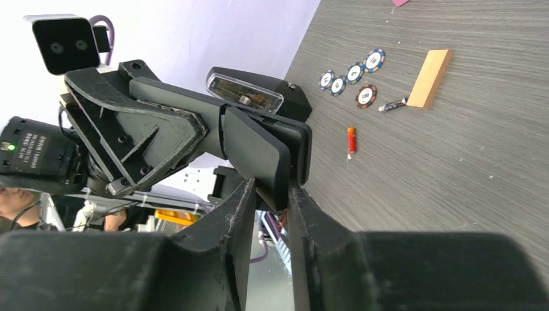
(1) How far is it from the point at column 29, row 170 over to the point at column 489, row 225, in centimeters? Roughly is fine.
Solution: Estimated: 43 centimeters.
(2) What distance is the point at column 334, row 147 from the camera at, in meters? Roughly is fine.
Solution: Approximately 0.48 meters.
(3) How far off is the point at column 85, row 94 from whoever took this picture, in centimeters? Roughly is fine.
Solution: I'd say 20 centimeters.
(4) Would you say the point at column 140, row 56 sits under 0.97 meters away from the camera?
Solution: Yes
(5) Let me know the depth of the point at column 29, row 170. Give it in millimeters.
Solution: The point at column 29, row 170 sits about 243 millimeters away.
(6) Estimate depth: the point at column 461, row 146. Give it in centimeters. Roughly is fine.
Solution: Its depth is about 31 centimeters.
